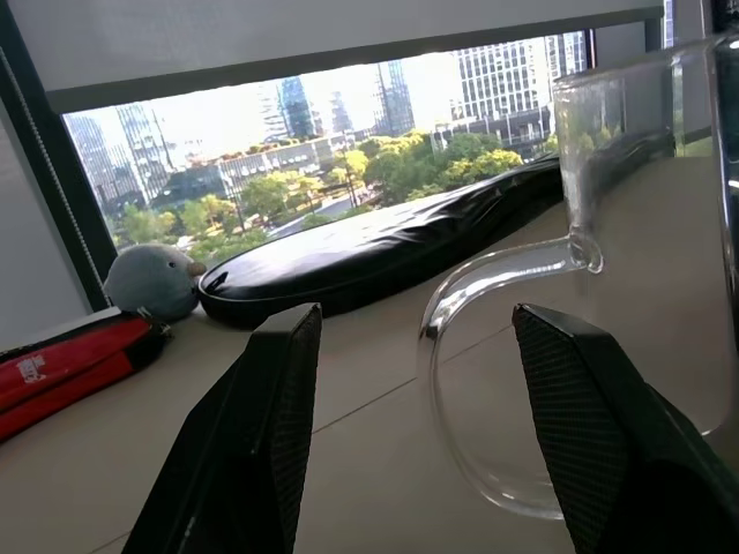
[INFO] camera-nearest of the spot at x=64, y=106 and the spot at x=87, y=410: spot at x=87, y=410
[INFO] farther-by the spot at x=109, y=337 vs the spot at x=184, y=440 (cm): 24
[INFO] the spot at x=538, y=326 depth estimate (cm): 9
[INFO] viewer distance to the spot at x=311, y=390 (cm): 9
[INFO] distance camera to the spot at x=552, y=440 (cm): 8
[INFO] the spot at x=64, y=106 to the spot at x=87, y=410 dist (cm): 40
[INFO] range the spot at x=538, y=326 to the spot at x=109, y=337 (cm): 31
